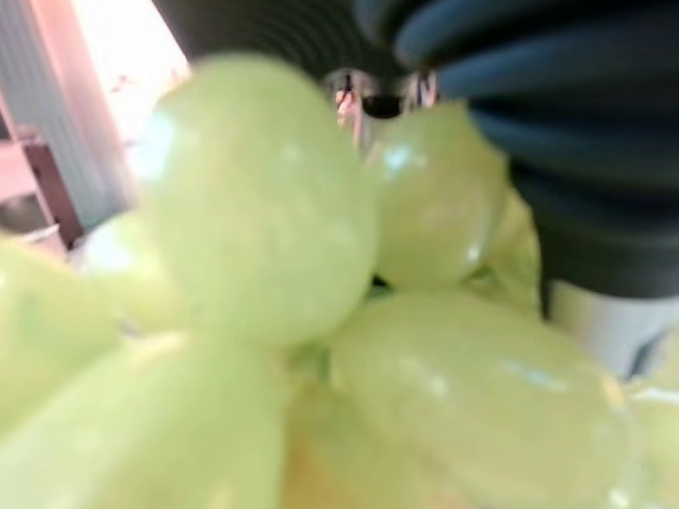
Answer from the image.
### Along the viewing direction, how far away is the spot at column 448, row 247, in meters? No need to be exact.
0.07 meters.

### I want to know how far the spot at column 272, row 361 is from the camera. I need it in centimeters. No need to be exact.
7 centimeters.

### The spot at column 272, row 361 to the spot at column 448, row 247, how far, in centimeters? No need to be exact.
4 centimeters.

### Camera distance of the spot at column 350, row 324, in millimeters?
71 millimeters.

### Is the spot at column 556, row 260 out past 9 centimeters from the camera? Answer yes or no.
No.

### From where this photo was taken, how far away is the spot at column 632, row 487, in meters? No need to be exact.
0.11 meters.

